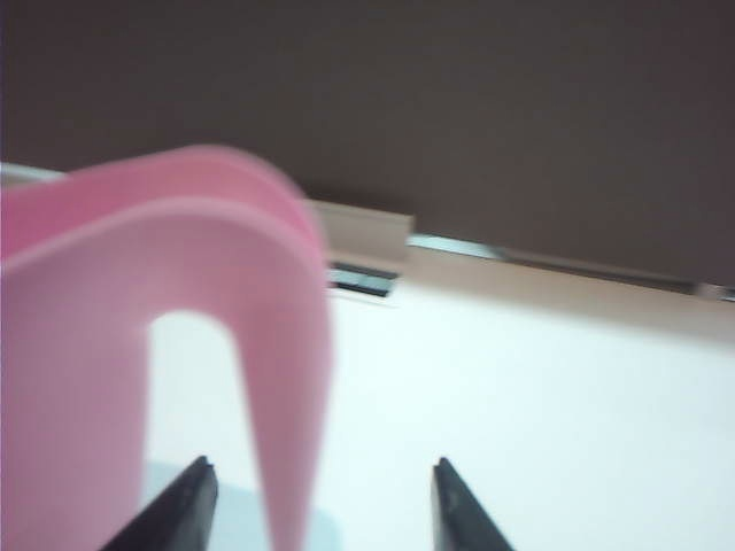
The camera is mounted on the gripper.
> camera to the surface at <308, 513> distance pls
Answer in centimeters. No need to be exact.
30 cm
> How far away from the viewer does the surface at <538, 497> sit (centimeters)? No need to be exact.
32 cm
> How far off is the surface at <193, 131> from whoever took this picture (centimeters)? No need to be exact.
63 cm
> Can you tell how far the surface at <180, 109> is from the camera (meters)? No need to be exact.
0.62 m
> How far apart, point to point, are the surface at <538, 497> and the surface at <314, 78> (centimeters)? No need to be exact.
46 cm
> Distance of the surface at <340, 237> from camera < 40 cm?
no
